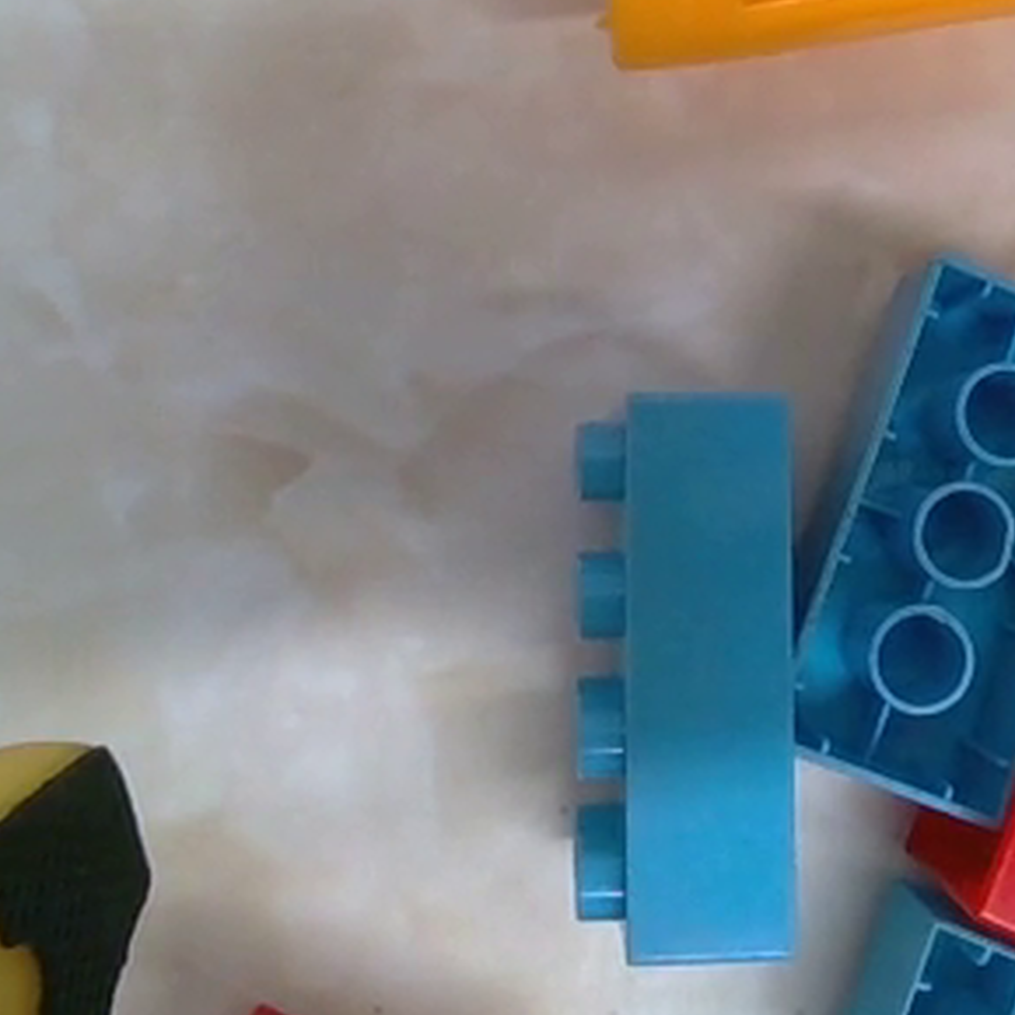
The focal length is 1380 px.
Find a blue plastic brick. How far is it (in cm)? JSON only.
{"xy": [708, 677], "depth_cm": 15.4}
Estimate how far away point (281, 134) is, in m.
0.189
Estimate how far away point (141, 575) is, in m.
0.179
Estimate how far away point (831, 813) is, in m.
0.185
